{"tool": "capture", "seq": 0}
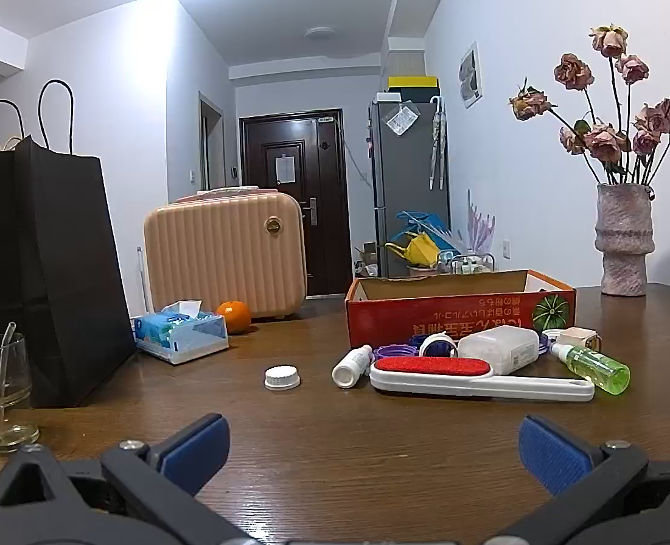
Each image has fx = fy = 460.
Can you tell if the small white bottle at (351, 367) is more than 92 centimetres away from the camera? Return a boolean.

false

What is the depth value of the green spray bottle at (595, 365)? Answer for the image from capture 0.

40.6 centimetres

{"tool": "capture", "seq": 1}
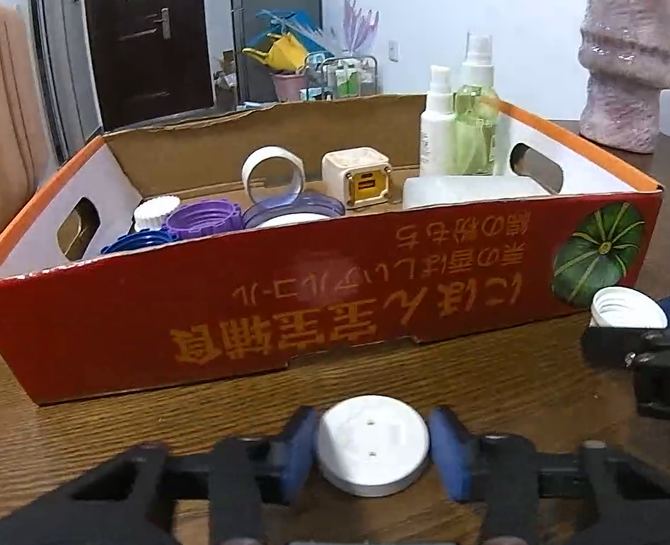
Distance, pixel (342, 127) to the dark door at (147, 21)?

438.4 centimetres

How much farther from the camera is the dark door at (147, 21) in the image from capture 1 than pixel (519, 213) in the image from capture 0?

164.6 centimetres

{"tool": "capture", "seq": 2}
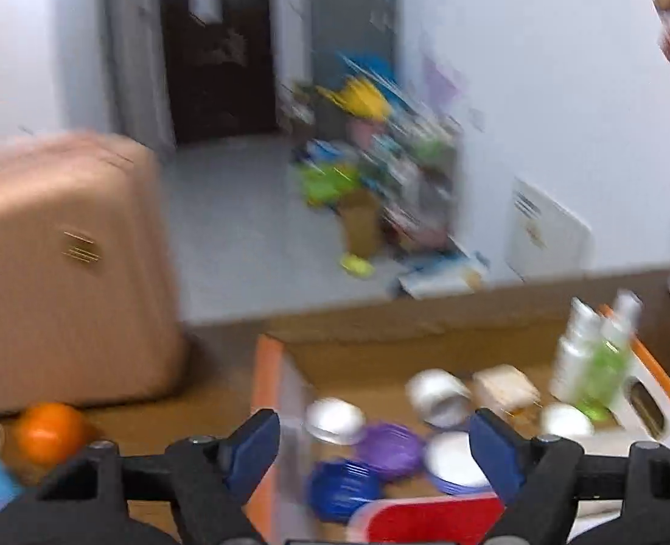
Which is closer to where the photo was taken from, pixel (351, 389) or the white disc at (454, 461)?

the white disc at (454, 461)

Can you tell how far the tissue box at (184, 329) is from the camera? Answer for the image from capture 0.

61.9 centimetres

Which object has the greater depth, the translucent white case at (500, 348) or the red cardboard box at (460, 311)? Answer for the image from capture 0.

the red cardboard box

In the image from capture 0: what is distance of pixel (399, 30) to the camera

358.8 centimetres

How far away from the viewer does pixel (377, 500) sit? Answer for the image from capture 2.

29.1 centimetres

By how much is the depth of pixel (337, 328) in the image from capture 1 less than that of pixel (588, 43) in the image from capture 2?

74.6 centimetres

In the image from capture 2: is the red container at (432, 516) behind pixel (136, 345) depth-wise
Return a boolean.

false

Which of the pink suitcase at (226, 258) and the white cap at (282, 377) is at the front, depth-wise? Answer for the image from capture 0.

the white cap

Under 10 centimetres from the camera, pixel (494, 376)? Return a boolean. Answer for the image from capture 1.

false

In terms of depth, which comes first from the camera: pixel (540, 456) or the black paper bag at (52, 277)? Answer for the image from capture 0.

pixel (540, 456)

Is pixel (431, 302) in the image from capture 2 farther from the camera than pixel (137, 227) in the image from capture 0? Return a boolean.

false

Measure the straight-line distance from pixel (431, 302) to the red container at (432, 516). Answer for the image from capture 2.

30.1 centimetres

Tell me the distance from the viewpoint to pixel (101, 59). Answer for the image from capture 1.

364.8 centimetres

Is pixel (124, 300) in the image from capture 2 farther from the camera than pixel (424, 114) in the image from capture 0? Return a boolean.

false

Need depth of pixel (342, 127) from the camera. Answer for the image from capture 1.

36.0 centimetres

